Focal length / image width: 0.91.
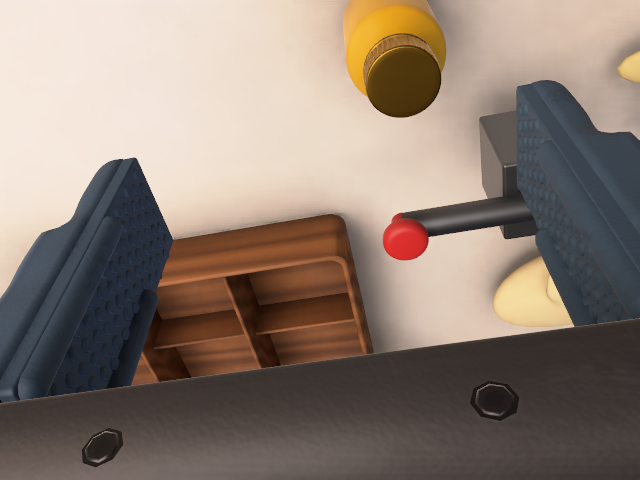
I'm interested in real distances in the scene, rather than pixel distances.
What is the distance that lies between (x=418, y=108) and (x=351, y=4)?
90mm

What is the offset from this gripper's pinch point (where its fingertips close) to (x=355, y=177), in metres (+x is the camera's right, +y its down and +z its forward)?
(0.023, -0.027, 0.268)

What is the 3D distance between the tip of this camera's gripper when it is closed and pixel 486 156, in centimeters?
21.7

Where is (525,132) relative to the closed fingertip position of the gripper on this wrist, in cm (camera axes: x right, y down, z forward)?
(4.6, -0.7, -1.6)

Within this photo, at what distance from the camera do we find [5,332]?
10.1 cm

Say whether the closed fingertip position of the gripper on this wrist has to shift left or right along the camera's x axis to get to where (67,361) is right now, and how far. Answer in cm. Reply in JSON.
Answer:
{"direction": "left", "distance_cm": 4.8}

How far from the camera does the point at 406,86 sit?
275 mm

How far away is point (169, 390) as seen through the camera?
70 millimetres

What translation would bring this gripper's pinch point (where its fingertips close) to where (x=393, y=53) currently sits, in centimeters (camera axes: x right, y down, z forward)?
(3.1, -6.6, 11.3)

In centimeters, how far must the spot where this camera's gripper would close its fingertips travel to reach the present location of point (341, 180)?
27.1

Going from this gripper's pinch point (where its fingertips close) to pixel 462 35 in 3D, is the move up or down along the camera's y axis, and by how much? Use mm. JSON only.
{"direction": "up", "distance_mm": 107}

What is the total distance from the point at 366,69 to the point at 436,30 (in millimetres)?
45

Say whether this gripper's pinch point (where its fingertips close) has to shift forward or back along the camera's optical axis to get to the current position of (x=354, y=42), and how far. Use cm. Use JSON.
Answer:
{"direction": "forward", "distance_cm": 14.1}

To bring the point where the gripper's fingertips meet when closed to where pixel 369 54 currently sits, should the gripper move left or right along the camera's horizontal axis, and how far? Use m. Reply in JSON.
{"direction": "right", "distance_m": 0.021}

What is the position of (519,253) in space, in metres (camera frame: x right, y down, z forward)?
(0.157, 0.011, 0.460)

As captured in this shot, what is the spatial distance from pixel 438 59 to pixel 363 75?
0.134 feet

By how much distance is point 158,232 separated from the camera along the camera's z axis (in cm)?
15.6

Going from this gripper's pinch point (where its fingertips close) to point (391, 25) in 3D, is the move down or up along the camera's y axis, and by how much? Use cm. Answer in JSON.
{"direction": "up", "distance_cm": 8.6}

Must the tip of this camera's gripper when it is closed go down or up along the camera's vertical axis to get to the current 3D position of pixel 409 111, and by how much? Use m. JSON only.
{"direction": "up", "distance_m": 0.044}

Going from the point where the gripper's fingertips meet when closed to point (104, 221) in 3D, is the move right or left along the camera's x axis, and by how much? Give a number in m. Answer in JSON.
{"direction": "left", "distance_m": 0.049}
